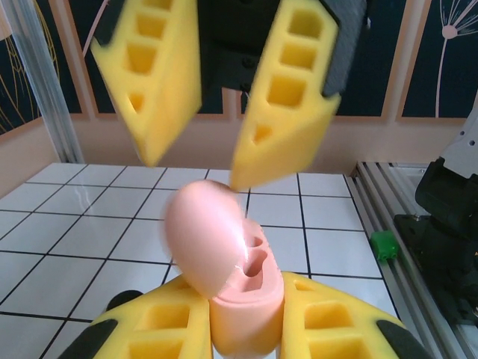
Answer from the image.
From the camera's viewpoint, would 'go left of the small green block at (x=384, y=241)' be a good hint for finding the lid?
yes
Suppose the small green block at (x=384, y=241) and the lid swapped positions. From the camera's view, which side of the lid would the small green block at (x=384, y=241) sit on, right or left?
left
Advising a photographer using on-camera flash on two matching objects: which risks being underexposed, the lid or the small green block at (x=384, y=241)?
the small green block
